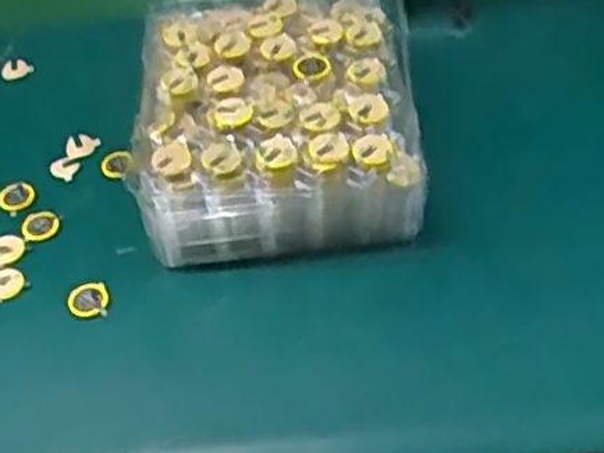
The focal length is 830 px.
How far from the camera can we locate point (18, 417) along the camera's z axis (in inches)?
15.57

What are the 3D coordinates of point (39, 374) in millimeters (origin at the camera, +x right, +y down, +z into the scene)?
(-131, 74, 411)

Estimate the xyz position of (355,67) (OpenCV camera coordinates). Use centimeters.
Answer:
(2.9, -8.7, 45.4)

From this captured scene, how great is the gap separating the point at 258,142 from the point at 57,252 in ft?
0.427

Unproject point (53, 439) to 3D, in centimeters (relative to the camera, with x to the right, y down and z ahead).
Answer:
(-11.7, 10.1, 38.9)

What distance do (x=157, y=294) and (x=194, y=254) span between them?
29 mm

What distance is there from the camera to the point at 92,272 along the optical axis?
443 mm

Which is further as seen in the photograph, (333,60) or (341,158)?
(333,60)

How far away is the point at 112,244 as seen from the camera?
1.487 feet

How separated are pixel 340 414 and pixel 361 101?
6.47 inches

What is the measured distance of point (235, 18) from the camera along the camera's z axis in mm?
500

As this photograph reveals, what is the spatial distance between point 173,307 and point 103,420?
6.7 centimetres

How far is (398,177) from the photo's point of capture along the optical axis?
41.3 centimetres

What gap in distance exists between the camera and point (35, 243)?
461mm

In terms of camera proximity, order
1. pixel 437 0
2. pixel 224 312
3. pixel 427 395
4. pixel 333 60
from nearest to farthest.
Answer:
pixel 427 395
pixel 224 312
pixel 333 60
pixel 437 0

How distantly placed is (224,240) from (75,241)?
8.9 centimetres

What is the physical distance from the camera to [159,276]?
0.441 m

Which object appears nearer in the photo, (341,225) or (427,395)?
(427,395)

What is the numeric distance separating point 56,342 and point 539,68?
0.323m

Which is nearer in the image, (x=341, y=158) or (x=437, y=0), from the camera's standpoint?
(x=341, y=158)

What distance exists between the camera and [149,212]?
0.424 meters

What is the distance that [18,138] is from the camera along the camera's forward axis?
521 millimetres

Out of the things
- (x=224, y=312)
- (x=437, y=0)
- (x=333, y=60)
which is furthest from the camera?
(x=437, y=0)
